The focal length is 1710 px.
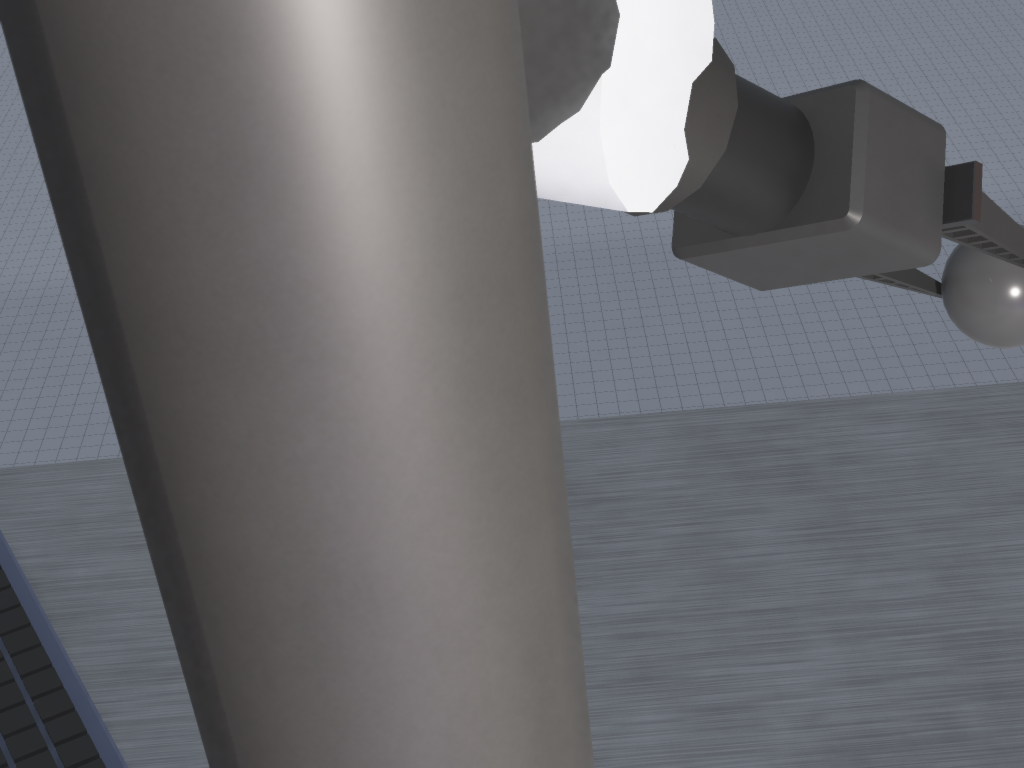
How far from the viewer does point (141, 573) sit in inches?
36.70

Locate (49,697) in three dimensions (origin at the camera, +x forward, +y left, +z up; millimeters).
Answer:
(825, 223, -151)

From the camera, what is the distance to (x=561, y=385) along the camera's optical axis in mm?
2251

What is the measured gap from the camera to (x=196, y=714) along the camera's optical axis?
0.295 meters

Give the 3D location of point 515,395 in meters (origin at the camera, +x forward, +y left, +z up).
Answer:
(0.255, -0.001, -0.002)

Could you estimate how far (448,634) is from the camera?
0.265m

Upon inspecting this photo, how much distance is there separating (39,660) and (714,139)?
45.9cm

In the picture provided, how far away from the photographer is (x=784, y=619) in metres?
0.860

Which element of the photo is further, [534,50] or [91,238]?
[534,50]

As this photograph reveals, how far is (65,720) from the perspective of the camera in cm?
81.0

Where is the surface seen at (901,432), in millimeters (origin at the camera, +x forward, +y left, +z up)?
(993, -226, -28)

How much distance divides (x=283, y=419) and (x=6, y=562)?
736 mm

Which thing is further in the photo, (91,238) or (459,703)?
(459,703)

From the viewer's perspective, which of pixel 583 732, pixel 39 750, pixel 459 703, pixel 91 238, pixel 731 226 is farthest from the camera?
pixel 39 750

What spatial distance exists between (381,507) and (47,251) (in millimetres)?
2573

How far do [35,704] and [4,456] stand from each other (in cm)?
144.8

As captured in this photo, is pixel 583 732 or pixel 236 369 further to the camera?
pixel 583 732

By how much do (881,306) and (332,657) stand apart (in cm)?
217.6

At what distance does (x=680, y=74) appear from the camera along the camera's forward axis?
56.4 centimetres

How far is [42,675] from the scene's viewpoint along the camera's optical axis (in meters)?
0.839

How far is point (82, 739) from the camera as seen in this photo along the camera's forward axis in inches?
31.42

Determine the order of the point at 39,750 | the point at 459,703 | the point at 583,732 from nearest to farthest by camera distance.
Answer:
the point at 459,703
the point at 583,732
the point at 39,750

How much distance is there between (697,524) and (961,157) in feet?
6.473
